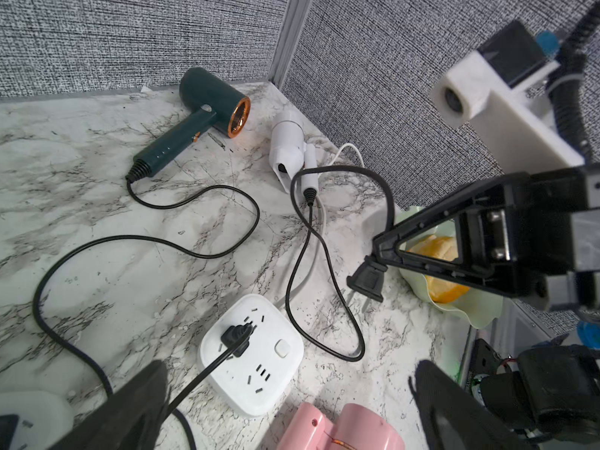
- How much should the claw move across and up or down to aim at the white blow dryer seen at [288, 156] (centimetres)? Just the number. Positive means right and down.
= [+0.5, +0.0]
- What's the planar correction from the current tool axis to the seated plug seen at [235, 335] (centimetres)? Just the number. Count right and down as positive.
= [-4.8, +10.5]
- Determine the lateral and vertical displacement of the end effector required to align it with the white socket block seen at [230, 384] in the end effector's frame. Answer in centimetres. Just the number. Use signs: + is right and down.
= [-5.3, +14.3]
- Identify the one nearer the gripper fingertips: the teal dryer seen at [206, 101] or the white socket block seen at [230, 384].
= white socket block
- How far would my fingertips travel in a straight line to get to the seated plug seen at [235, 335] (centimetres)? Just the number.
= 15.9
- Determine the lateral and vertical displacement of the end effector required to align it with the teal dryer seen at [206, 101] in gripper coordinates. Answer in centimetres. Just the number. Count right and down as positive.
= [-13.3, -7.6]
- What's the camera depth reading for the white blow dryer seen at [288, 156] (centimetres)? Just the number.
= 41.9
